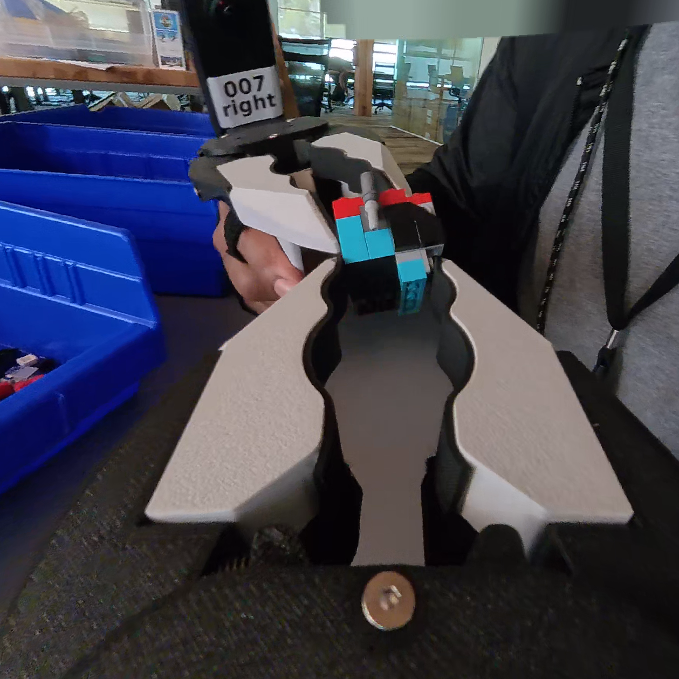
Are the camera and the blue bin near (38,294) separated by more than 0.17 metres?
yes
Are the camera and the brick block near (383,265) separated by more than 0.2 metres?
no
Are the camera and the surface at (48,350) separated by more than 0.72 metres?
no
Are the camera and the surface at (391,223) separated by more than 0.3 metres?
no
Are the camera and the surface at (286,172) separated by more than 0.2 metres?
yes
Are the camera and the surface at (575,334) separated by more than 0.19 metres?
yes
